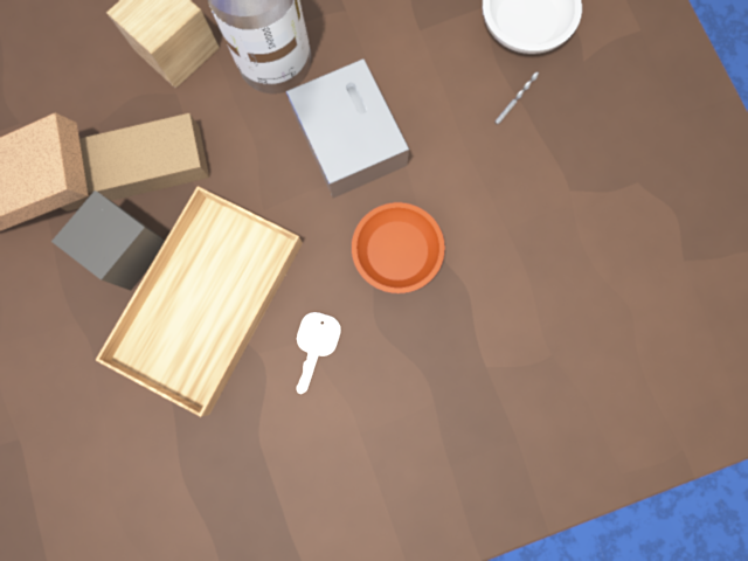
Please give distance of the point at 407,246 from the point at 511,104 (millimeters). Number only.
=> 138
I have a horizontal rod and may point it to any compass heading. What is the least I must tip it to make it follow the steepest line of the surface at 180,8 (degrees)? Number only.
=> 0
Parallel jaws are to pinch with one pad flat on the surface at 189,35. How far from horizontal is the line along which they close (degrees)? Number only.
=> 0
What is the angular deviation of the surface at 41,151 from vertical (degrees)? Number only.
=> 74
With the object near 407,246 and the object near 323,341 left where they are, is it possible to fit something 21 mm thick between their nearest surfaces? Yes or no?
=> Yes
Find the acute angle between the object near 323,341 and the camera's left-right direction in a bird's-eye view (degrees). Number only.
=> 73
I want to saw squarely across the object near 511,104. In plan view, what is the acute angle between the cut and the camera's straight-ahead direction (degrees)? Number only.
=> 51
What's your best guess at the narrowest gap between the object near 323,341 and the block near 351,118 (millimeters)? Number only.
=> 88
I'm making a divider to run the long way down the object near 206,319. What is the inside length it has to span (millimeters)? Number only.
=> 136
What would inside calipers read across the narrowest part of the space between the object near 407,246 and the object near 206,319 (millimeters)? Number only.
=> 37
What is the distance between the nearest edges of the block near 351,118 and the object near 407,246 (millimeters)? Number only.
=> 24
